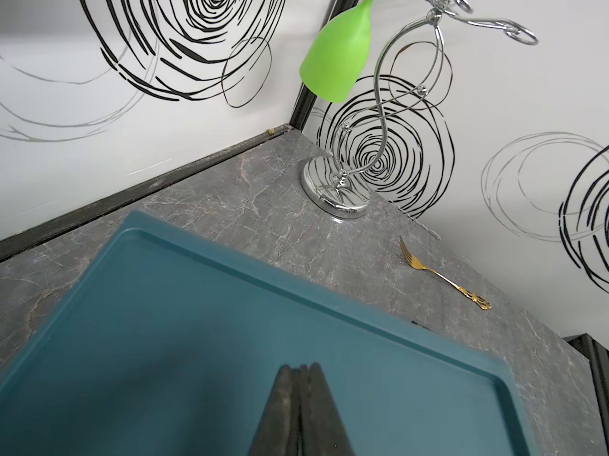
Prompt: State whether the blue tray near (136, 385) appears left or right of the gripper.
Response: left

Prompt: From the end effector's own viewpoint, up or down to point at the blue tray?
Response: down

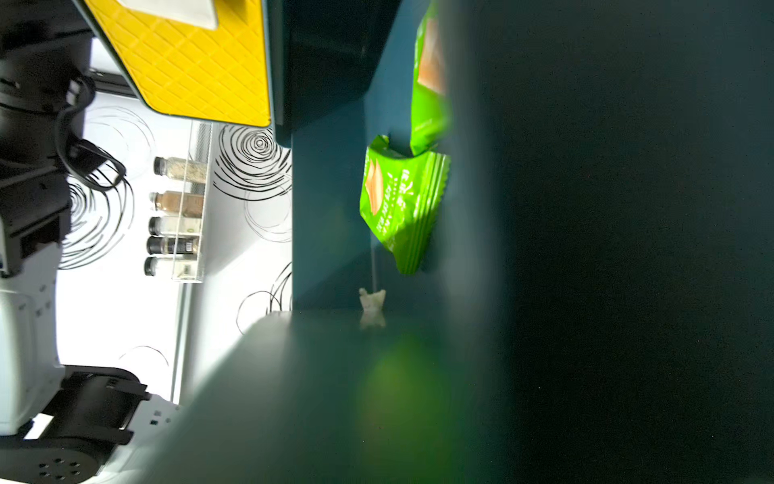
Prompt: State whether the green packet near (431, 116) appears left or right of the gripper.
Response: right

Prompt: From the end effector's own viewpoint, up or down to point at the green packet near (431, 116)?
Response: up

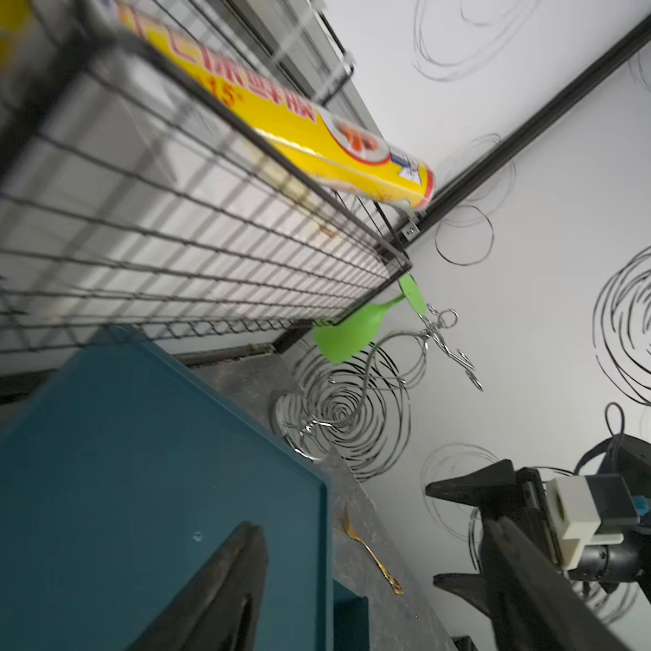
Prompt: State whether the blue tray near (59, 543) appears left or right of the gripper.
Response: left

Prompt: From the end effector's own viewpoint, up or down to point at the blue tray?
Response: down

